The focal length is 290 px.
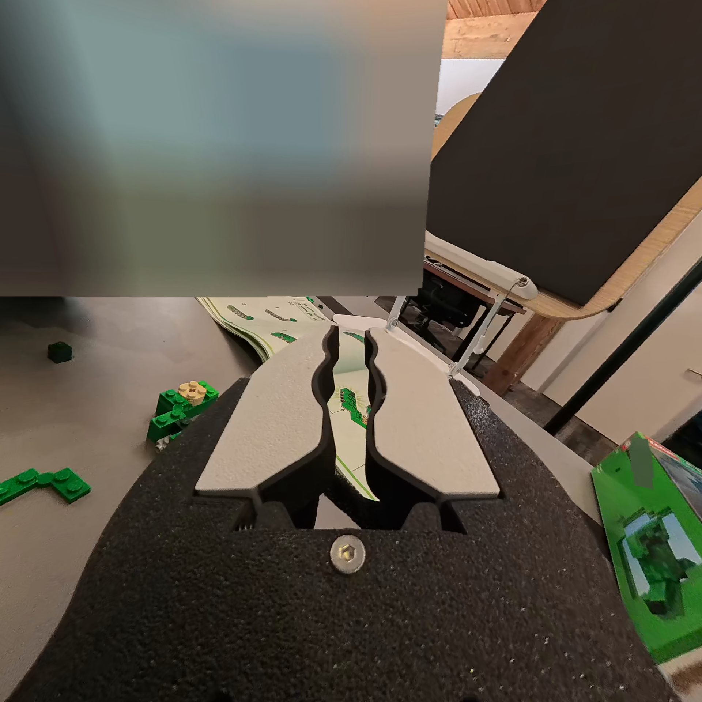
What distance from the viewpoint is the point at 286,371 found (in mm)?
96

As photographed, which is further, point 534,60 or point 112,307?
point 534,60

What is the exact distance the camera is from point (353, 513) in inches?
7.17

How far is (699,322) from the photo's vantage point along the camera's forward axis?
252.7 cm

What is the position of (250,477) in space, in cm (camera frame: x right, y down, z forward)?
(-2.2, 2.8, 6.5)

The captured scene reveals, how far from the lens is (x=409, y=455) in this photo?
0.232ft

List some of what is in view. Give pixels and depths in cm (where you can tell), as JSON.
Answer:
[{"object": "instruction booklet", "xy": [265, 323]}, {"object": "loose green bricks", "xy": [182, 410], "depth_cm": 17.5}, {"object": "set box", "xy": [653, 551], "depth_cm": 21.5}]

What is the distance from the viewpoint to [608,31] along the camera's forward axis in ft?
1.141

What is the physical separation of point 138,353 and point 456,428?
0.238 meters

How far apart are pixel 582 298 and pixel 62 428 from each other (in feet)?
1.388

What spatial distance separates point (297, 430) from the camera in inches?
3.00

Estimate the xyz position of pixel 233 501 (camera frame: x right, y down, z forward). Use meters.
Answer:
(-0.024, 0.031, 0.061)

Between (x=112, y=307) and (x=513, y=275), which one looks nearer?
(x=112, y=307)

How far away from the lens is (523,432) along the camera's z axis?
1.324 feet

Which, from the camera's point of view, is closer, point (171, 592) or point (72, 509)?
point (171, 592)

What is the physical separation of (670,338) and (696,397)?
0.536 meters

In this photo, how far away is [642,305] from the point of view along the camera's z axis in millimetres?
2768

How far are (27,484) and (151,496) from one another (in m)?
0.117
